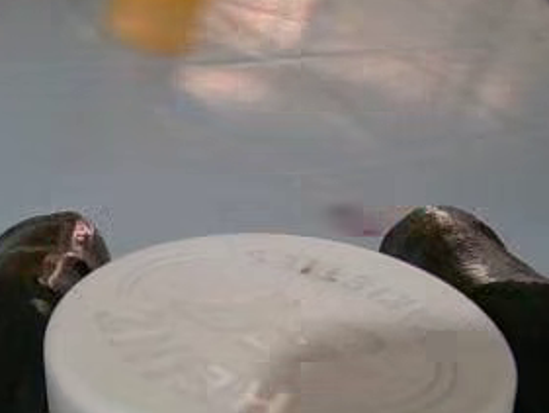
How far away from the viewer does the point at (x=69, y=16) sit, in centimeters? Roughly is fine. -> 44 centimeters
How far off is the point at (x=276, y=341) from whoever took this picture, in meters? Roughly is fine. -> 0.06 meters
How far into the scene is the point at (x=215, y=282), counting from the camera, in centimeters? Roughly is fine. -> 7 centimeters
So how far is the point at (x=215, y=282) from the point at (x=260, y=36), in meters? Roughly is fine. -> 0.46 meters
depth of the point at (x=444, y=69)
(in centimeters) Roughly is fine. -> 57 centimeters
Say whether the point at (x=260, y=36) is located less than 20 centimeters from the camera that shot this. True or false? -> false
